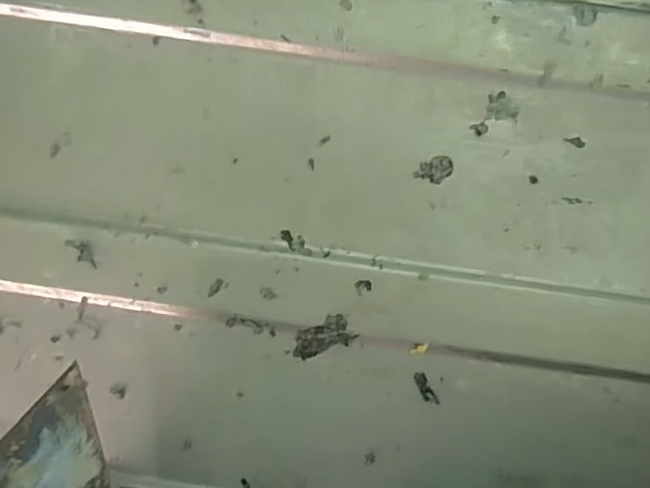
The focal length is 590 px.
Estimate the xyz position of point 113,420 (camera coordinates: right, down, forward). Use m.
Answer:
(-0.128, 0.108, 0.367)

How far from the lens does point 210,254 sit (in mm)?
345

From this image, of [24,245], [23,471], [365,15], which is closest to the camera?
[23,471]

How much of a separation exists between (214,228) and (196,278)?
31 millimetres

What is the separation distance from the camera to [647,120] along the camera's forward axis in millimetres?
313

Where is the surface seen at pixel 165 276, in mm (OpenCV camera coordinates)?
(-91, 19, 349)

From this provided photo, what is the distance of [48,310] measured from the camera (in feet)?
1.18

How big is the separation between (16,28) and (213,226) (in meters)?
0.16

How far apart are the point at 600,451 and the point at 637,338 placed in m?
0.07

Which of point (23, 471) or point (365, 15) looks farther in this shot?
point (365, 15)

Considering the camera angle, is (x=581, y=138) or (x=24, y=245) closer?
(x=581, y=138)

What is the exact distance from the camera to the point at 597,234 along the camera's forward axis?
32.1 centimetres

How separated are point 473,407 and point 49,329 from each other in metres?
0.26

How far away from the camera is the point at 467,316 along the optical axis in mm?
330

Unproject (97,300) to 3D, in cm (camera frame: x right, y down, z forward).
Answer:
(-13.1, 3.4, 35.5)

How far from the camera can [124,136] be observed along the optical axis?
0.35 metres

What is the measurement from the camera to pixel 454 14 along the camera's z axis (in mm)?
319

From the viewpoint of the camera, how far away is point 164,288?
0.35 meters

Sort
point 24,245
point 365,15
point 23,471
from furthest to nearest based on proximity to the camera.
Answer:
point 24,245 > point 365,15 > point 23,471

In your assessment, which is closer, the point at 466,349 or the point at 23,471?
the point at 23,471

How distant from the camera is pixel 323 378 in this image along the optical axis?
0.35m

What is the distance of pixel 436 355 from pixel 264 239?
119 mm

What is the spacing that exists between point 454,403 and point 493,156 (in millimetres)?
144
